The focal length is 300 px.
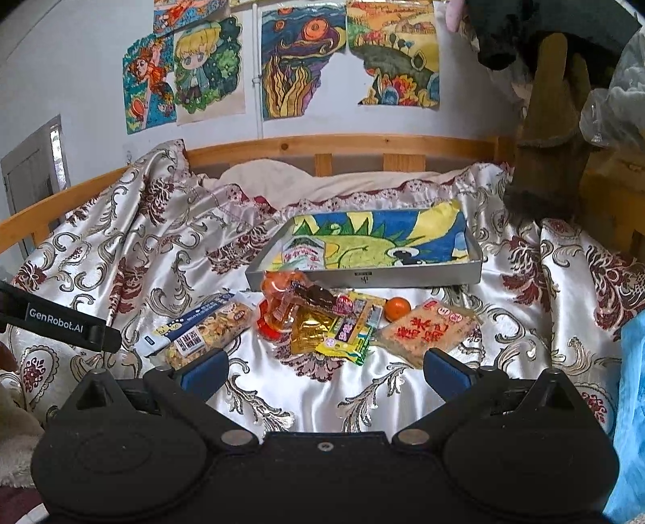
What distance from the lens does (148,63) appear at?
0.72 meters

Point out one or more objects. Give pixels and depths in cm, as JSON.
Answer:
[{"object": "gold packet", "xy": [312, 328], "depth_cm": 37.0}, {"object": "orange bag", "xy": [282, 298], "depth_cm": 37.9}, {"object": "yellow packet", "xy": [354, 326], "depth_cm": 35.6}, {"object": "wooden rail", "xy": [342, 143], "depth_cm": 76.8}, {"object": "blue box", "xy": [181, 322], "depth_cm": 36.3}, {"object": "grey tray", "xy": [363, 278], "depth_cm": 41.4}]

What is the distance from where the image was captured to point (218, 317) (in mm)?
351

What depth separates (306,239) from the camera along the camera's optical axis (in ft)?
1.84

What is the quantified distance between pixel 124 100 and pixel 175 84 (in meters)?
0.26

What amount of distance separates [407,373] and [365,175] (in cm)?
60.2

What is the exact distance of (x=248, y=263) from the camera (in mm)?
542

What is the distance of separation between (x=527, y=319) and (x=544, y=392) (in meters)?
0.33

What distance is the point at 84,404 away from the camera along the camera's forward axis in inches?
2.35

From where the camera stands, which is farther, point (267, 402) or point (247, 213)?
point (247, 213)

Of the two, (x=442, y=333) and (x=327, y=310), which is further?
(x=327, y=310)

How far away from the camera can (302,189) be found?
0.76 metres

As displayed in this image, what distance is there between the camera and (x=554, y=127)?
12.78 inches

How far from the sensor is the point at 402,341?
31.4cm

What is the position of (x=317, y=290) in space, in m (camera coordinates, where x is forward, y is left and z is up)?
(0.378, 0.011, -0.016)

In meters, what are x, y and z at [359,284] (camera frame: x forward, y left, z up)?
(0.420, -0.046, -0.008)

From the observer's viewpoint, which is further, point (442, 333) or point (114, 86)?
point (114, 86)

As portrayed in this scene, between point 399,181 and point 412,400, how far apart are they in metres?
0.60
